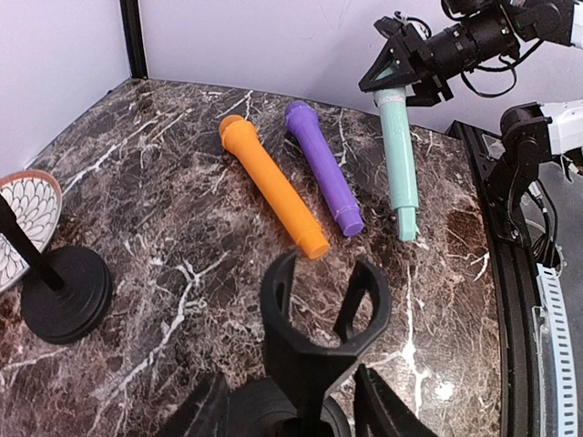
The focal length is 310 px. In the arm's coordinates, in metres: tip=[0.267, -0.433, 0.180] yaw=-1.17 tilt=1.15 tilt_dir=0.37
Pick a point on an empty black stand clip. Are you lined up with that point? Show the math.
Empty black stand clip: pixel (314, 362)
Spot straight below the gripper: (291, 385)
Offset right in the image ≈ 0.005 m
Offset up in the image ≈ 0.001 m
Image right, in the arm's axes = (cos(yaw), sin(yaw)) = (cos(-1.17), sin(-1.17)) = (0.390, -0.921)
Image up, in the arm's axes = (-sin(yaw), cos(yaw)) = (0.921, 0.390)
Move = offset right × image right + offset up × image up = 0.005 × (0.390, -0.921) + 0.001 × (0.921, 0.390) = (0.003, -0.004) m
Target = tip + move = (0.267, -0.433) + (0.003, -0.004) = (0.270, -0.437) m
Distance to move = √(0.003² + (-0.004)²) = 0.005 m
Lined up (within 0.02 m)? 0.005 < 0.02, so yes
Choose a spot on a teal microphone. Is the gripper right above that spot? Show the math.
Teal microphone: pixel (399, 156)
Spot straight below the gripper: (291, 385)
Offset right in the image ≈ 0.131 m
Offset up in the image ≈ 0.248 m
Image right, in the arm's axes = (cos(yaw), sin(yaw)) = (cos(-1.17), sin(-1.17)) = (0.390, -0.921)
Image up, in the arm's axes = (-sin(yaw), cos(yaw)) = (0.921, 0.390)
Move = offset right × image right + offset up × image up = 0.131 × (0.390, -0.921) + 0.248 × (0.921, 0.390) = (0.279, -0.024) m
Target = tip + move = (0.267, -0.433) + (0.279, -0.024) = (0.546, -0.457) m
Distance to move = √(0.279² + (-0.024)²) = 0.280 m
Lined up (within 0.02 m)? 0.280 ≥ 0.02, so no
